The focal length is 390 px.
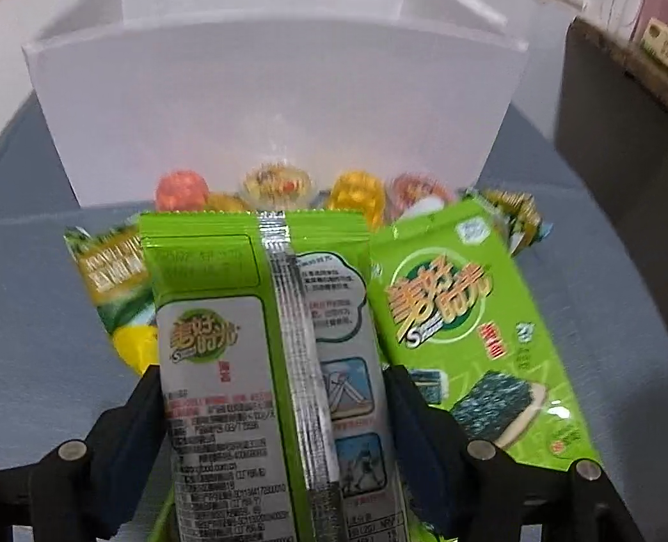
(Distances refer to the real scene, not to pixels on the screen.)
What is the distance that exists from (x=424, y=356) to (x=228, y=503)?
0.100m

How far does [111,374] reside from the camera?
0.539 ft

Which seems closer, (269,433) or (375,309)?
(269,433)

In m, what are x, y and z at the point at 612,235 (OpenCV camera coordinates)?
(0.254, -0.031, 0.291)

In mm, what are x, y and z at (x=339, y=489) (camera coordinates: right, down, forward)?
(3, 55, 89)

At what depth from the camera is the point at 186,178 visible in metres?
0.211

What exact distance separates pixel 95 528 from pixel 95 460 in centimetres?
1.6

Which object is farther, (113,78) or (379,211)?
(379,211)

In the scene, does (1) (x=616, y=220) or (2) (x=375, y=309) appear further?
(1) (x=616, y=220)

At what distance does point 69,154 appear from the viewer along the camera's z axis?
0.189m

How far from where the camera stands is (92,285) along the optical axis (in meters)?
0.166

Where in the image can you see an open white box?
(273, 96)

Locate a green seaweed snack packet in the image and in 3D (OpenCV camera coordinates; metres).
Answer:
[235,402], at (-0.024, 0.033, 0.092)

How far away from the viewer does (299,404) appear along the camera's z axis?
3.75 inches

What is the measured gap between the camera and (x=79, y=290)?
0.188 meters

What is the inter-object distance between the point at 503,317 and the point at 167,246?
13.8 cm

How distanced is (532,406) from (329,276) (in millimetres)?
105

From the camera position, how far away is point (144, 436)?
84 millimetres

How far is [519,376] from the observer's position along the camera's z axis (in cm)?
15.0
